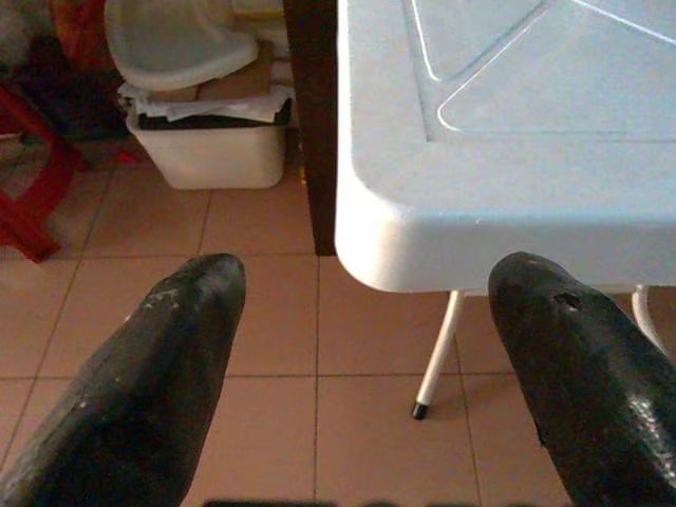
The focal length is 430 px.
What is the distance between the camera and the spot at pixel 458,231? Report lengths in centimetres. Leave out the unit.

12.7

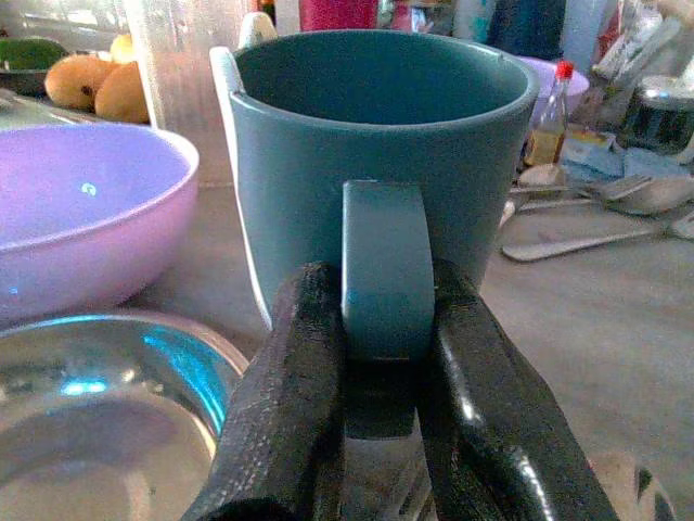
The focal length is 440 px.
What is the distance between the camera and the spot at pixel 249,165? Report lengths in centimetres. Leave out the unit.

9.9

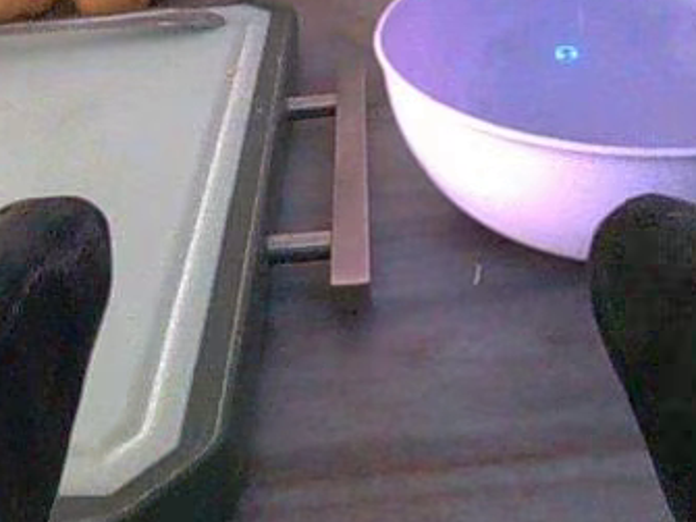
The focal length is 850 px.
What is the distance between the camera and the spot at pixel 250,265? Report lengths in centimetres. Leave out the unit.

23.4

